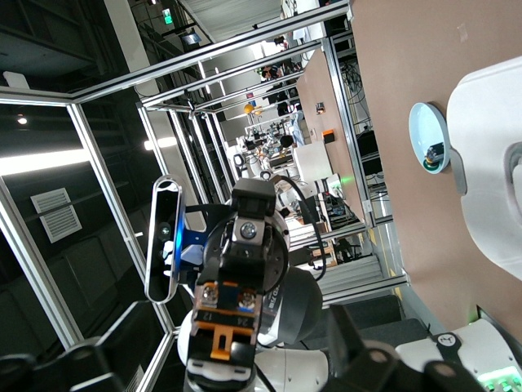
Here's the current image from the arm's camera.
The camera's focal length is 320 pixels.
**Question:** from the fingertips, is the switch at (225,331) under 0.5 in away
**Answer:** No

